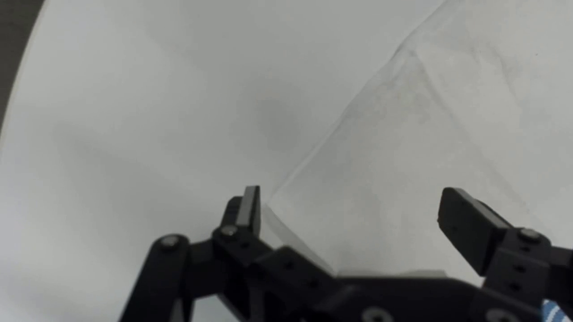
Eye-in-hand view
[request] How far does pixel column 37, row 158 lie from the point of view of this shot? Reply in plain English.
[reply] From the viewpoint of this photo, pixel column 37, row 158 is 177 millimeters away.
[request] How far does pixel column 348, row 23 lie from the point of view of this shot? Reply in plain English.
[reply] From the viewpoint of this photo, pixel column 348, row 23 is 206 millimeters away.
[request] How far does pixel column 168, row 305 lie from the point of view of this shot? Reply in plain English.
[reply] From the viewpoint of this photo, pixel column 168, row 305 is 82 millimeters away.
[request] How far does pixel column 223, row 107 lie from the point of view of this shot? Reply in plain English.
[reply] From the viewpoint of this photo, pixel column 223, row 107 is 195 millimeters away.
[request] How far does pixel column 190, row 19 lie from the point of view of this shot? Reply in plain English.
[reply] From the viewpoint of this photo, pixel column 190, row 19 is 186 millimeters away.
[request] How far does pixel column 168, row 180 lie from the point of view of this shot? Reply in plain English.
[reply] From the viewpoint of this photo, pixel column 168, row 180 is 193 millimeters away.
